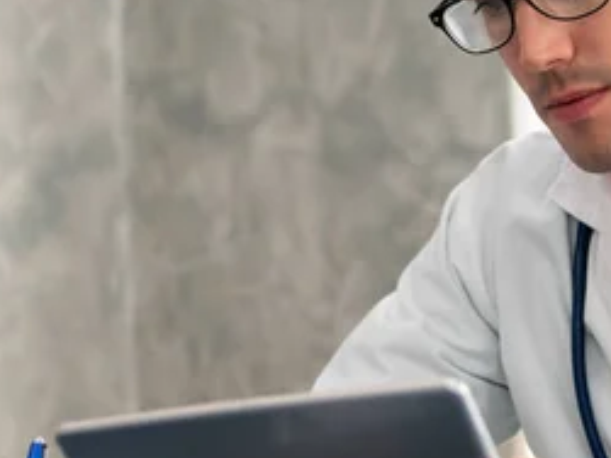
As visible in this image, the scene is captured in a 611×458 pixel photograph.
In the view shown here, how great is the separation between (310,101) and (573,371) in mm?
1590

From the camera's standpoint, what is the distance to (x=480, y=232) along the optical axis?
6.18 feet

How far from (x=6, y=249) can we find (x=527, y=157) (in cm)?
174

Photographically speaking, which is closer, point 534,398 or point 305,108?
point 534,398

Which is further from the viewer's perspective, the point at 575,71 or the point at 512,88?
the point at 512,88

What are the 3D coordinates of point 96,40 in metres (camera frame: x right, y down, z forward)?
(-0.38, -0.35, 3.55)

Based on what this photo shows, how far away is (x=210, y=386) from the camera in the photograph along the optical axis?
343 cm

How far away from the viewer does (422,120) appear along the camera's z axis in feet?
10.0

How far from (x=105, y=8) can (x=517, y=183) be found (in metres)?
1.82

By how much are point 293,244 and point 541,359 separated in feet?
5.02

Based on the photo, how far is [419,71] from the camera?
3053 millimetres

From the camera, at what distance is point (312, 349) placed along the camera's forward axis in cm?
326

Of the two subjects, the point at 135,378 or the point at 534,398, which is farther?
the point at 135,378

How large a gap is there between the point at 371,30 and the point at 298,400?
216cm

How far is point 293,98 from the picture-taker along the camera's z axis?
327 cm

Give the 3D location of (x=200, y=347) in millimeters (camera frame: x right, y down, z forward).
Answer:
(-187, 211, 3450)

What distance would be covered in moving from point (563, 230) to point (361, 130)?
138cm

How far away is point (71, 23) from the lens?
352 centimetres

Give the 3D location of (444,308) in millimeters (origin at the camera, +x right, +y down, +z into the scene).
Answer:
(136, 77, 1877)

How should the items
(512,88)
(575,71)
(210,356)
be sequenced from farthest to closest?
(210,356), (512,88), (575,71)

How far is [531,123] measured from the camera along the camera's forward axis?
2931mm

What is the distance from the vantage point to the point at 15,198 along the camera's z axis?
11.4ft

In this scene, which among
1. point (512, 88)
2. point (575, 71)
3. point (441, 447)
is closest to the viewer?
point (441, 447)
